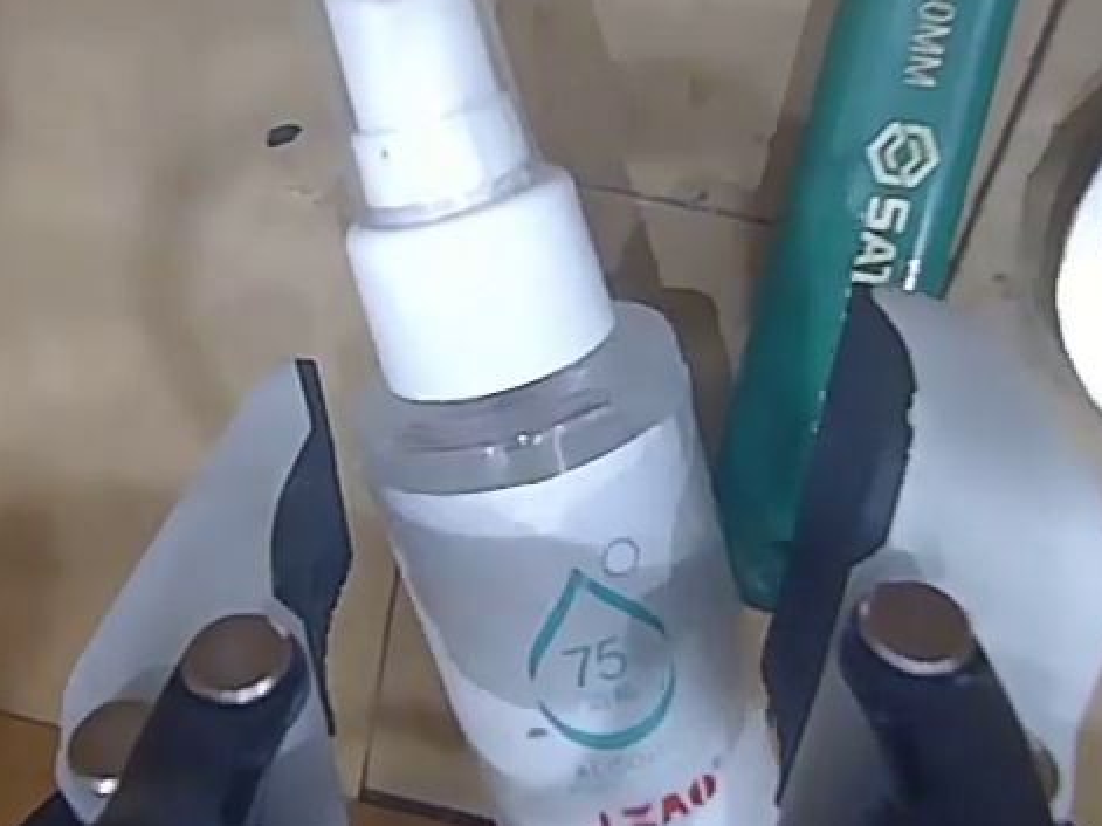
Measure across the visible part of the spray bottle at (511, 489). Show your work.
True size: about 3.3 cm
Edges: (389, 530), (696, 428)
Size in the image = sqrt((696 - 389)^2 + (530 - 428)^2) = 324 px
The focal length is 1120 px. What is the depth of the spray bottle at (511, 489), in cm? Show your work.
Distance from the camera = focal length * true size / size in the image = 1120 * 3.3 / 324 = 11.4 cm
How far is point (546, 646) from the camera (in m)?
0.118
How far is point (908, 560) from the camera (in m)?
0.092
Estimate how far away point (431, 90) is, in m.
0.109
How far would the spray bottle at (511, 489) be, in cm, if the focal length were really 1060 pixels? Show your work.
Distance from the camera = focal length * true size / size in the image = 1060 * 3.3 / 324 = 10.8 cm
